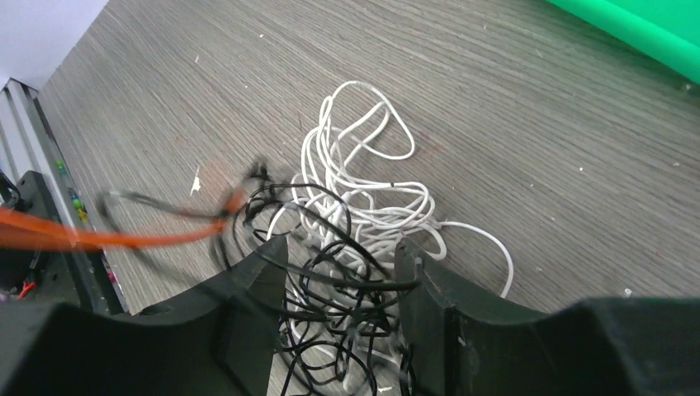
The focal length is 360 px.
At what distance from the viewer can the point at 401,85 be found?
8.36 inches

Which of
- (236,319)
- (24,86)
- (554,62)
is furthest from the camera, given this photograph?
(24,86)

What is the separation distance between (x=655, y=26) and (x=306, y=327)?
19.2cm

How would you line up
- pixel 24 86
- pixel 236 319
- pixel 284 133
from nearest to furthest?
1. pixel 236 319
2. pixel 284 133
3. pixel 24 86

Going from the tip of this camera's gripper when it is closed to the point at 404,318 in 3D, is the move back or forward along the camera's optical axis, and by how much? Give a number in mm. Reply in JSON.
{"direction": "back", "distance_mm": 24}

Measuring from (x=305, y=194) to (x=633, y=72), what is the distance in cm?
17.1

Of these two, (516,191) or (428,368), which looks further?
(516,191)

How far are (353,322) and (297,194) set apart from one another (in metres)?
0.083

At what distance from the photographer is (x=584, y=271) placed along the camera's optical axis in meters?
0.148

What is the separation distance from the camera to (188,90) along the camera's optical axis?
30.2 centimetres

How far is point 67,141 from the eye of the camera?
0.369 metres

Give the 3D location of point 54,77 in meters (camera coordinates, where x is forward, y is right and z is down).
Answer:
(0.428, -0.353, -0.152)

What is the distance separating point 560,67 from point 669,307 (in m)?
0.179

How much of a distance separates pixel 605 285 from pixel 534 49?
4.73 inches

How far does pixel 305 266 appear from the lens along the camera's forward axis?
19.8 cm

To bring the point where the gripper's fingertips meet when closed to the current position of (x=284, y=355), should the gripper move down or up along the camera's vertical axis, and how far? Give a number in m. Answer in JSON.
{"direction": "down", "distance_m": 0.064}

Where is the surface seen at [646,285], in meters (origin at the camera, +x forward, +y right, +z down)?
(0.138, 0.118, 0.032)

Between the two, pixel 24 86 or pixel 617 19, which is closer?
pixel 617 19

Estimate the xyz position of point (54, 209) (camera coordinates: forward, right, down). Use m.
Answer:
(0.337, -0.279, 0.007)

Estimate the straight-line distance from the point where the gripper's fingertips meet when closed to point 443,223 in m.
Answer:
0.060

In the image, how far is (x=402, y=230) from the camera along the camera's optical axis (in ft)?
0.594

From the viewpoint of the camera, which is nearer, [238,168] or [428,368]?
[428,368]

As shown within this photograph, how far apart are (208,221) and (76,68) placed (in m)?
0.316

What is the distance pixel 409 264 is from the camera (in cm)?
11.6

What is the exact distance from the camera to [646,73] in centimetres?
15.9

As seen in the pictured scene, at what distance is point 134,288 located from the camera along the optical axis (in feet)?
0.862

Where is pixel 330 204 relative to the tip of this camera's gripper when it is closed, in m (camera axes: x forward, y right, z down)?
(0.042, -0.005, -0.017)
